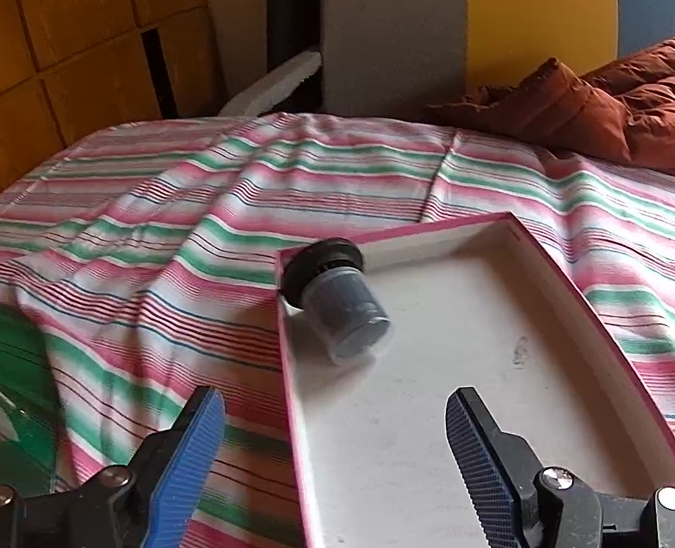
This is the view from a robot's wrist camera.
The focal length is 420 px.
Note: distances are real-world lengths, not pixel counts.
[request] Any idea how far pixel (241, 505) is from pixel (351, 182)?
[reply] 0.33 m.
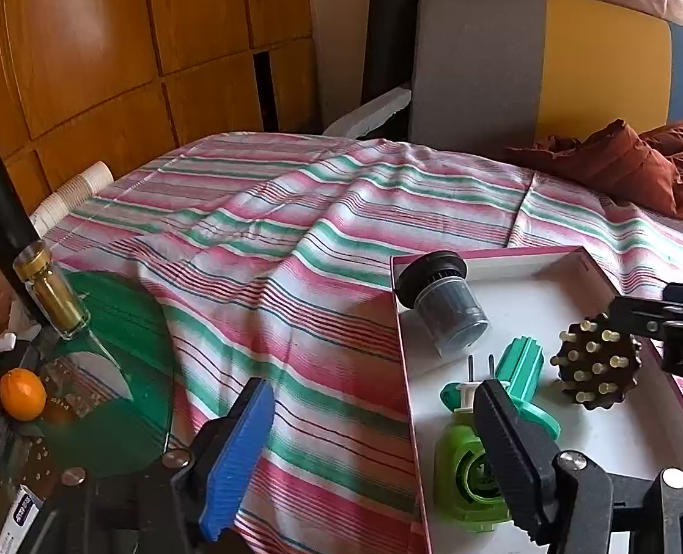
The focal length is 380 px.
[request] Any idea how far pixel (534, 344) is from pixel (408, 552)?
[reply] 0.15 m.
